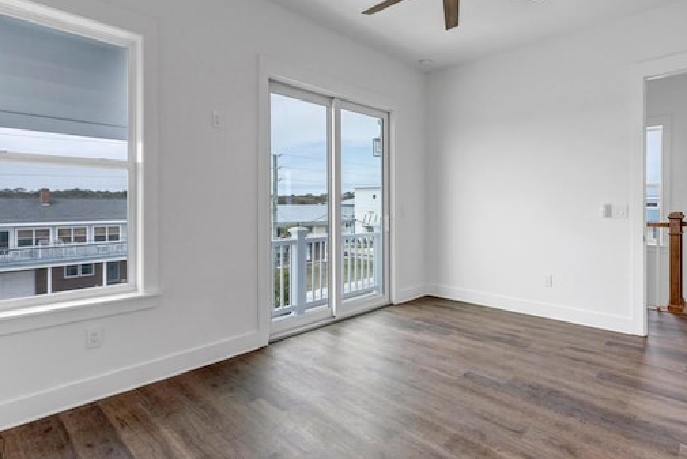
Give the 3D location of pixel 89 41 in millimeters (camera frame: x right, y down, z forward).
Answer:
(-1627, -1212, 2560)

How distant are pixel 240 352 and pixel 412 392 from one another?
1465 mm

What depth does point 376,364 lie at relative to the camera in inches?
118

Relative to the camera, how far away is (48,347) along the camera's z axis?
239cm

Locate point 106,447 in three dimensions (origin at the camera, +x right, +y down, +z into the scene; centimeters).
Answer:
(-117, 108, 209)

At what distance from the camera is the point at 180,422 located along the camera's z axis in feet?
7.52

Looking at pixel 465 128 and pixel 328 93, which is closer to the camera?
pixel 328 93

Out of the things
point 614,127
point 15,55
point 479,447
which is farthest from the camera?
point 614,127

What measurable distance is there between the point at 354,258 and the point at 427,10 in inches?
103

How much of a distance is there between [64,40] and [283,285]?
249cm

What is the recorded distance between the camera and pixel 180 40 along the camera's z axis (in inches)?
111

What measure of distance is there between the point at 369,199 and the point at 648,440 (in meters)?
3.19

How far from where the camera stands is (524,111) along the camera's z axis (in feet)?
13.6

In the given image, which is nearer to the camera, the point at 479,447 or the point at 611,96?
the point at 479,447

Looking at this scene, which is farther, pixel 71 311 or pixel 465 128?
pixel 465 128

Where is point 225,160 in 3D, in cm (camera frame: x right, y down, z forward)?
(-92, -55, 311)

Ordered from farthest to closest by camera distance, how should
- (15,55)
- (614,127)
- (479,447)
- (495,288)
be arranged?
(495,288)
(614,127)
(15,55)
(479,447)

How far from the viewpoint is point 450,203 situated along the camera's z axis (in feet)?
16.0

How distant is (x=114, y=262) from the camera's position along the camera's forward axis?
2.72 metres

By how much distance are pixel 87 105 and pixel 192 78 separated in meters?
0.70

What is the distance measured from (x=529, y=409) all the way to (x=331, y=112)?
3088mm

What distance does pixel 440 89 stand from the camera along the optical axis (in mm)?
4905

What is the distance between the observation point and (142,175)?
269cm
